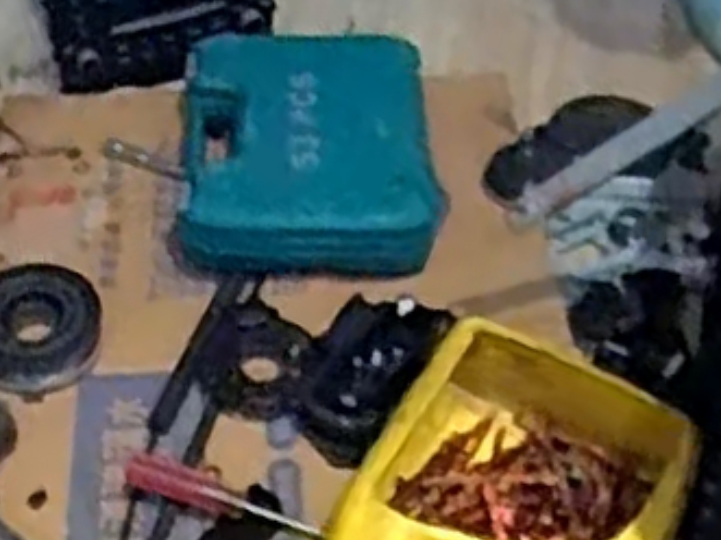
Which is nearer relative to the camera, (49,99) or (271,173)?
(271,173)

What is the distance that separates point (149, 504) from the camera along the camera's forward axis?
36.85 inches

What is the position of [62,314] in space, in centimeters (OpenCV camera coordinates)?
(-22.9, 3.4, 102.6)

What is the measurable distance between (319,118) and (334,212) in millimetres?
116

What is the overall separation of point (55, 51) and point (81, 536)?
52.8 centimetres

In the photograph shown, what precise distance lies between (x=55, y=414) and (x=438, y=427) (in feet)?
0.91

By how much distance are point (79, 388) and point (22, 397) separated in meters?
0.04

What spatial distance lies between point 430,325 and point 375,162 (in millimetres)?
172

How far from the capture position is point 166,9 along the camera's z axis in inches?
49.50

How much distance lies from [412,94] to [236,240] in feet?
0.75

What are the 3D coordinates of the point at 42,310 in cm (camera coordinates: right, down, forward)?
(-24.4, 3.1, 102.4)

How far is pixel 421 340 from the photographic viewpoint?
3.153 feet

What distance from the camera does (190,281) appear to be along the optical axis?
3.522 ft

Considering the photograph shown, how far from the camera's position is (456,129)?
1.25 meters

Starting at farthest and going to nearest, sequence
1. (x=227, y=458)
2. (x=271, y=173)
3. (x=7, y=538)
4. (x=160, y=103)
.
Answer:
(x=160, y=103) → (x=271, y=173) → (x=227, y=458) → (x=7, y=538)

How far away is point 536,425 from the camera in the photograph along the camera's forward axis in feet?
3.17

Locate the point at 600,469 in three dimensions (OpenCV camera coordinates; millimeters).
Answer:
(158, 134, 945)

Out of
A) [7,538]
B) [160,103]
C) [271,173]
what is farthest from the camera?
[160,103]

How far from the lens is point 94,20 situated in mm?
1239

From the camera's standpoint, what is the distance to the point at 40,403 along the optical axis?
989 mm

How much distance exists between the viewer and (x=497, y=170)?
116.7cm

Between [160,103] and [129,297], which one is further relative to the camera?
[160,103]
